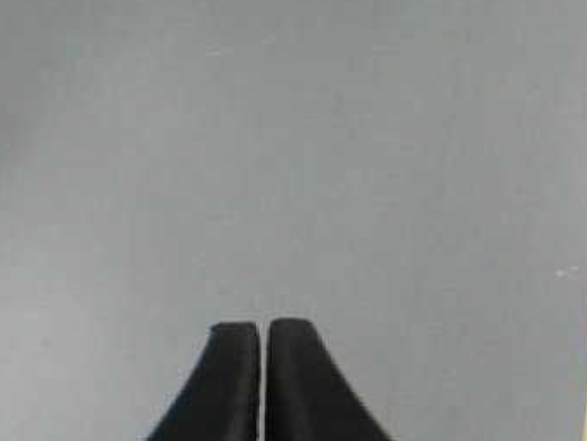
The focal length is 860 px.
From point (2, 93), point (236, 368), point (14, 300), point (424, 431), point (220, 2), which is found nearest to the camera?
point (236, 368)

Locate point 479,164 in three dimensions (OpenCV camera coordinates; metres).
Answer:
(0.303, -0.092, 1.422)

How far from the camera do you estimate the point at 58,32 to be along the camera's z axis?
1.631m

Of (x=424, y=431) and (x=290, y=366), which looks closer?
(x=290, y=366)

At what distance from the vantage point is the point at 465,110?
58.76 inches

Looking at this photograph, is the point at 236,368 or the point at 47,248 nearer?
the point at 236,368

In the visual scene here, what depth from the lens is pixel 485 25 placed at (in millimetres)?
1614

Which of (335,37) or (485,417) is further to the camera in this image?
(335,37)

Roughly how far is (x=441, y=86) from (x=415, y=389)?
1.895ft

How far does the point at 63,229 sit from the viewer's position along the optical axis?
4.469 ft

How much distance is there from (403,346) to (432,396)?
8.2cm

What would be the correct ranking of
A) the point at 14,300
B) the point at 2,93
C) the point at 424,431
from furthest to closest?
the point at 2,93 → the point at 14,300 → the point at 424,431

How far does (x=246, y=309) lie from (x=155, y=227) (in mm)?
210

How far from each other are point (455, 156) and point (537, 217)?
0.167 m

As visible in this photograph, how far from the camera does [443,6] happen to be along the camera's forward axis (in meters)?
1.645

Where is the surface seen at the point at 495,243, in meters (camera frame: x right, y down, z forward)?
(0.306, 0.033, 1.335)

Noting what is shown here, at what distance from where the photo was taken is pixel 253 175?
141.7cm

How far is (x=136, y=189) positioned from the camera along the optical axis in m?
1.405

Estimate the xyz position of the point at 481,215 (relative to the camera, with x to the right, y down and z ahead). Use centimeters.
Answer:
(29.3, -0.9, 136.5)

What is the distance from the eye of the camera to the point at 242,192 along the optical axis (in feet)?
4.580

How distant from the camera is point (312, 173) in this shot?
1417 mm

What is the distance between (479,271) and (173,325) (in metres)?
0.460
